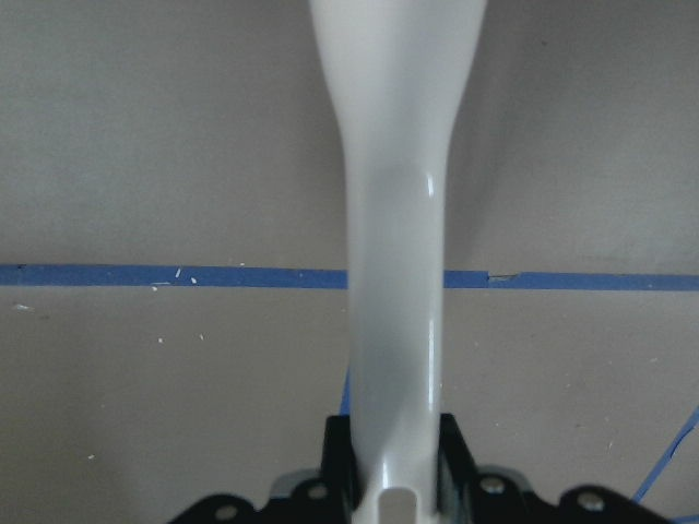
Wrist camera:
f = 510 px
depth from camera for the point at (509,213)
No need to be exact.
~221 mm.
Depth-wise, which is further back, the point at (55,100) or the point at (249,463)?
The point at (249,463).
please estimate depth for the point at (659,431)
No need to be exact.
~340 mm.
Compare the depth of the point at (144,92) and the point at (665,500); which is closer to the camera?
The point at (144,92).
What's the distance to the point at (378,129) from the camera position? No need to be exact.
~114 mm.
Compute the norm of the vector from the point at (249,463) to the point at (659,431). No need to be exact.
~271 mm.
